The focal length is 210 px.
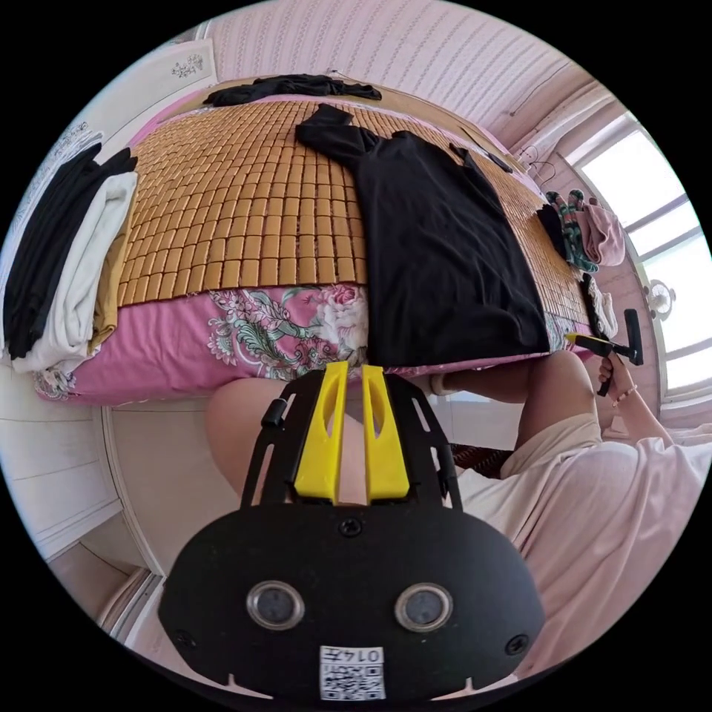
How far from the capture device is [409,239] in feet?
0.961

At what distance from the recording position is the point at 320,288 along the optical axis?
0.825 ft

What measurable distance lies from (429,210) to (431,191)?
81 millimetres

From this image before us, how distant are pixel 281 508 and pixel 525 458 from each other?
0.436 m

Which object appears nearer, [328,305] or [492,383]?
[328,305]

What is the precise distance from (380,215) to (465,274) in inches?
6.85

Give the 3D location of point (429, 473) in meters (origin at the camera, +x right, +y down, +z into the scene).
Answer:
(0.025, 0.039, 0.065)

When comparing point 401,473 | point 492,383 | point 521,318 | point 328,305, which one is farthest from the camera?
point 492,383

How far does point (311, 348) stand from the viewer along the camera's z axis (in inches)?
9.64

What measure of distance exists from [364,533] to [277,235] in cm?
32.0

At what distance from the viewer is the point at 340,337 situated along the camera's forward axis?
0.253m

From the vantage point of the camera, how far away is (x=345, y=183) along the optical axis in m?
0.284

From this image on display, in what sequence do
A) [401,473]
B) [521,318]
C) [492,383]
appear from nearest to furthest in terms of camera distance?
[401,473], [521,318], [492,383]

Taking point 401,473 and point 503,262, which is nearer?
point 401,473

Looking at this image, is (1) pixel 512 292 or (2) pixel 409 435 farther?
(1) pixel 512 292

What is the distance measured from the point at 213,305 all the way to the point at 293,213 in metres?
0.178

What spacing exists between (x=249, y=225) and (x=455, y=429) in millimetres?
1080

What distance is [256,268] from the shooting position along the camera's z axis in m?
0.230

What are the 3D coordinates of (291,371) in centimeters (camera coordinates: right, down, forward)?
(-8.1, 1.0, 24.6)

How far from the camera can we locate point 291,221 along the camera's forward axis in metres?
0.253

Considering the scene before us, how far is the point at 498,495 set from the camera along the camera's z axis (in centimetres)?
20.1

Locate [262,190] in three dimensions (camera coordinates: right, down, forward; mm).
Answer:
(-154, -279, 245)

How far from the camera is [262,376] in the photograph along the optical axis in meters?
0.235
